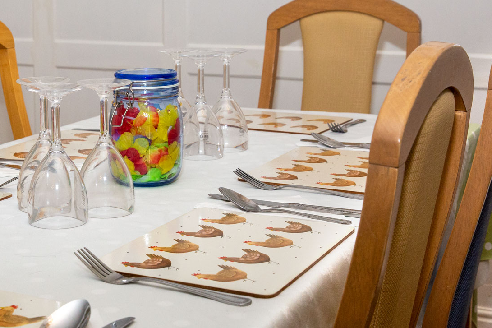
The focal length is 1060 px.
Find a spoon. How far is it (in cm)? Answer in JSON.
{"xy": [257, 208], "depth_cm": 120.5}
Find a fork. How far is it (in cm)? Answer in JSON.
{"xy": [123, 280], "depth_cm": 99.3}
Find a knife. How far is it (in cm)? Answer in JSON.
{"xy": [301, 205], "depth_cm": 120.9}
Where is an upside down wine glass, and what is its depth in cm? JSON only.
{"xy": [57, 177], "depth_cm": 114.6}
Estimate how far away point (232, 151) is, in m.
1.545
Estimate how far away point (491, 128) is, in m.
1.130
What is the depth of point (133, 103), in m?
1.266
